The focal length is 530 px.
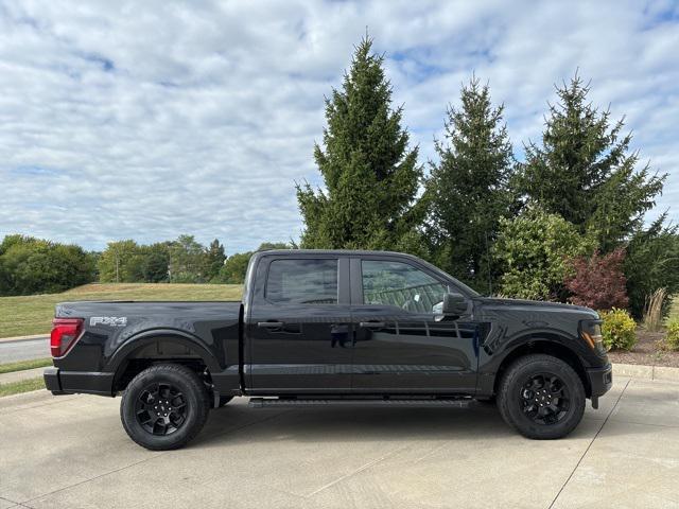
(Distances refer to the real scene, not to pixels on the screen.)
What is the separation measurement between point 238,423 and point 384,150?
333 inches

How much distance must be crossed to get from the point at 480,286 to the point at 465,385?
9327mm

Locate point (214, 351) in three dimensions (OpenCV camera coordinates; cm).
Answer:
(-115, 90, 486)

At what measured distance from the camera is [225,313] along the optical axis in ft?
16.2

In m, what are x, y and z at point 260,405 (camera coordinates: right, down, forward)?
(-0.73, 1.40, 4.89)

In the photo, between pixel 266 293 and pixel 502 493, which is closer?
pixel 502 493

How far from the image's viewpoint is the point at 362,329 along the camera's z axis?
4.89m

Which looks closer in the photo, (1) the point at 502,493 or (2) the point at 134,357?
(1) the point at 502,493

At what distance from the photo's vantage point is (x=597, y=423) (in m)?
5.42

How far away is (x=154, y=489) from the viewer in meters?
3.92

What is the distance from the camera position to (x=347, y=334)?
4.88 metres

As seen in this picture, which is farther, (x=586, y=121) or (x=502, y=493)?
(x=586, y=121)

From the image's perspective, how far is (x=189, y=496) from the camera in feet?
12.3

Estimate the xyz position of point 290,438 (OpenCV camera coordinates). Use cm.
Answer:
(-48, 179, 511)

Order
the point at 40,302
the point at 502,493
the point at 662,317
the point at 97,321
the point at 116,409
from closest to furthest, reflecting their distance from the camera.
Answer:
the point at 502,493, the point at 97,321, the point at 116,409, the point at 662,317, the point at 40,302

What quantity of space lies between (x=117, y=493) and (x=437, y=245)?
11476 mm

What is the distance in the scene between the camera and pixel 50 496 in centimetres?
380

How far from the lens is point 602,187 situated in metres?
13.4

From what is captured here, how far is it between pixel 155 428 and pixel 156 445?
158mm

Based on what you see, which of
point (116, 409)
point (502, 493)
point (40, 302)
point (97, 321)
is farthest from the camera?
point (40, 302)

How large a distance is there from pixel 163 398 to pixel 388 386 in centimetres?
209

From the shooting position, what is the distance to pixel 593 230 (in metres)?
12.5

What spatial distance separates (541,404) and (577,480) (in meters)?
1.07
